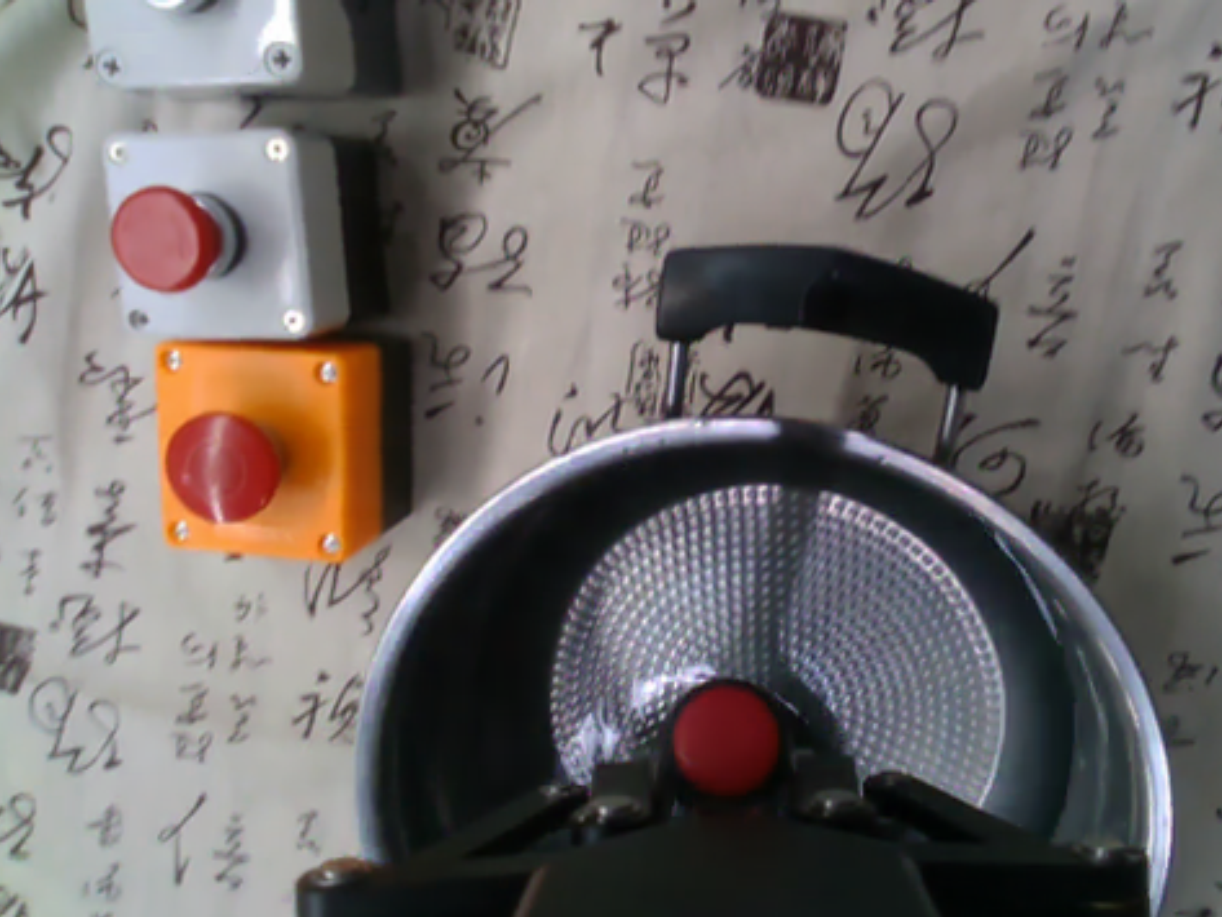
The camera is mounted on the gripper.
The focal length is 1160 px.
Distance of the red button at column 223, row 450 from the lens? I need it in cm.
41.0 cm.
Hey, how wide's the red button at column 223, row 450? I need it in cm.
4.2 cm.
